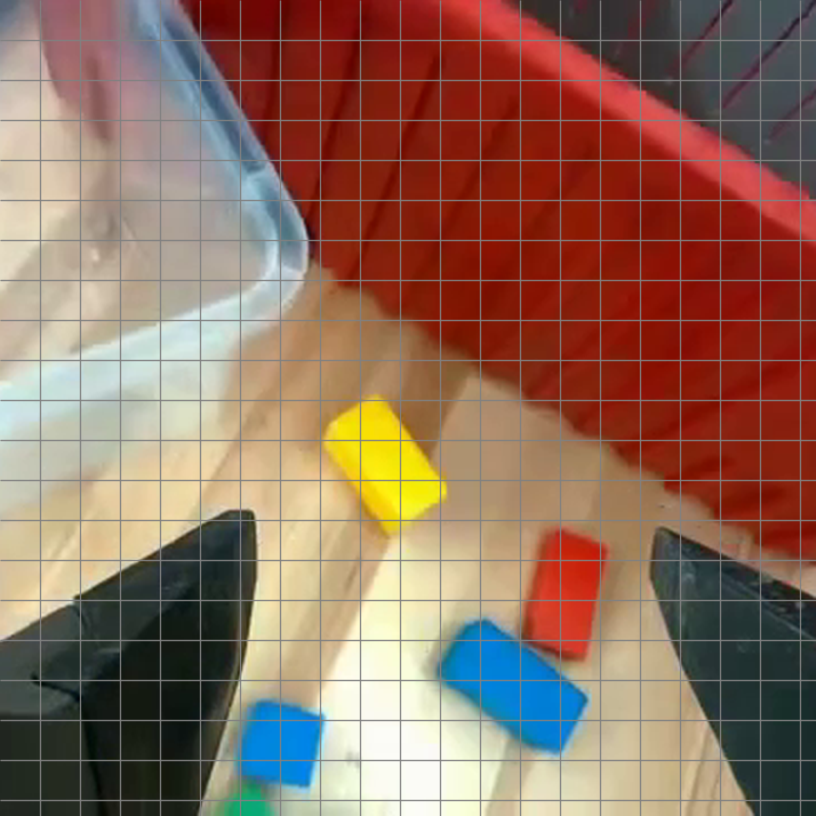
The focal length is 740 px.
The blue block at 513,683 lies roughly 25.2 cm from the fingertips.
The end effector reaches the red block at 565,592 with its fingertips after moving 8.2 cm to the right, 15.4 cm down and 22.0 cm forward.
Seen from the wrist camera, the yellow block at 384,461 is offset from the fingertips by 0.9 cm to the left.
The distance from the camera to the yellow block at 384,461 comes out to 35.4 cm.
